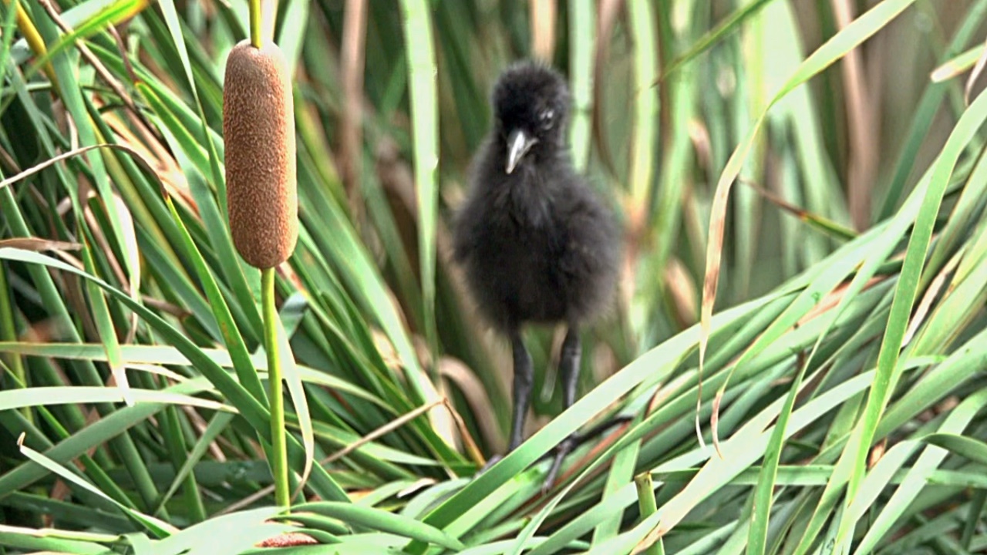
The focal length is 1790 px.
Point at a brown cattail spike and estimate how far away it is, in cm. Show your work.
Pixel: (261, 153)
Endpoints: (249, 41), (267, 266)
Size in the image = √((267 − 249)² + (266 − 41)²) = 226 px
Real size ≈ 7.8 cm
Depth = focal length × real size ÷ size in the image = 1790 × 7.8 ÷ 226 = 61.8 cm
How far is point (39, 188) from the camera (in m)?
0.800
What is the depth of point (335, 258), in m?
0.870
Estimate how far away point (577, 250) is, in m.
0.923
